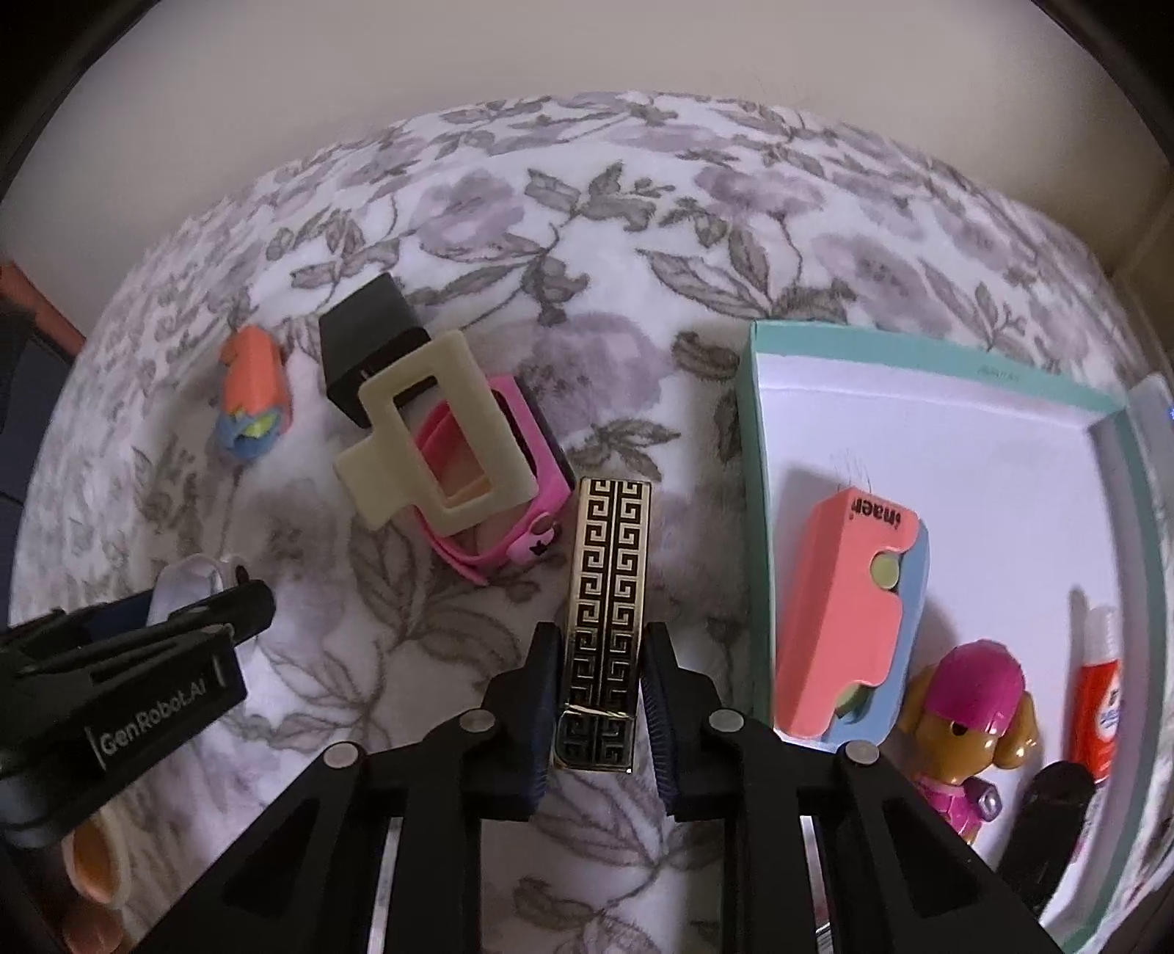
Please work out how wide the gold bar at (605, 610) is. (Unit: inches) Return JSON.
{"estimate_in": 0.8}
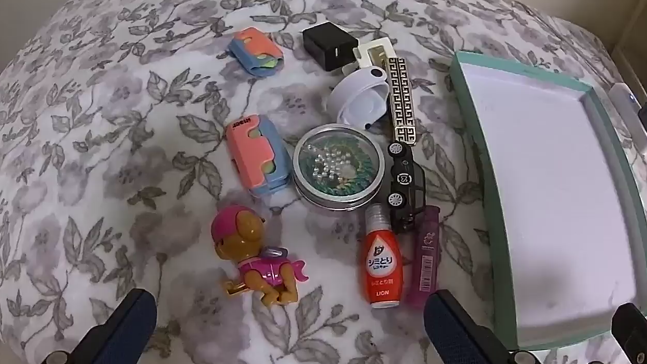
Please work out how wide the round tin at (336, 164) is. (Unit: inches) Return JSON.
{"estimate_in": 2.7}
